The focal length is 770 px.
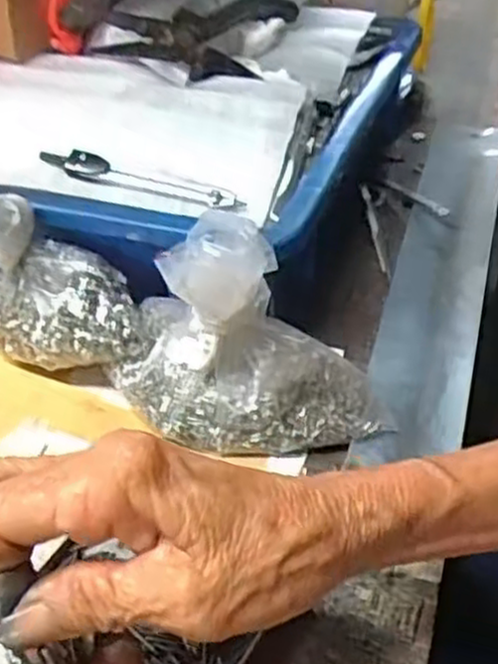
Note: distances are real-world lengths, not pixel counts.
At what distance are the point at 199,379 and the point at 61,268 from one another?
9.9 centimetres

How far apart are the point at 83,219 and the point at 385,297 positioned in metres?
0.18

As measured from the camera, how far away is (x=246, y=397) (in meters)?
0.36

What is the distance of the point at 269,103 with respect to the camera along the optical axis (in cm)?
42.6

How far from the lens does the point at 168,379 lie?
379 millimetres

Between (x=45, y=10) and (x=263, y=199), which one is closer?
(x=263, y=199)

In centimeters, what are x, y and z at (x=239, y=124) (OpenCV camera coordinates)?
(-0.5, -11.1, 42.3)

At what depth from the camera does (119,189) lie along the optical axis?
0.41 metres

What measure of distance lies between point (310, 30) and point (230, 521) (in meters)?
0.40

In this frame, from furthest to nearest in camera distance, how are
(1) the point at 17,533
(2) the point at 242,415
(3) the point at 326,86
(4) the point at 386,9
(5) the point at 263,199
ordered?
(4) the point at 386,9 > (3) the point at 326,86 > (5) the point at 263,199 > (2) the point at 242,415 > (1) the point at 17,533

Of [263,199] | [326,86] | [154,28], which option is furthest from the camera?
[326,86]

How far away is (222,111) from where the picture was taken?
42.8cm

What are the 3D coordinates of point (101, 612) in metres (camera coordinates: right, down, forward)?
(-0.041, 0.078, 0.209)

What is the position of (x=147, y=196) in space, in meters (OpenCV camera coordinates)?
(-0.053, -0.071, 0.410)

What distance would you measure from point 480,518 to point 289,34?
371 mm

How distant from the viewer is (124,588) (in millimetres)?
207

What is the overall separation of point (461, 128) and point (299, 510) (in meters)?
0.45

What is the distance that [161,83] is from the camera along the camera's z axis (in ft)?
1.46

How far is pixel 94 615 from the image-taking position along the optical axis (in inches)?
8.23

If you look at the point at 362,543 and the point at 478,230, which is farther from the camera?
the point at 478,230

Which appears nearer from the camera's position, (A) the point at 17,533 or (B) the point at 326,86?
(A) the point at 17,533

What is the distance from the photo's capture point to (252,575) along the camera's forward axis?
206mm
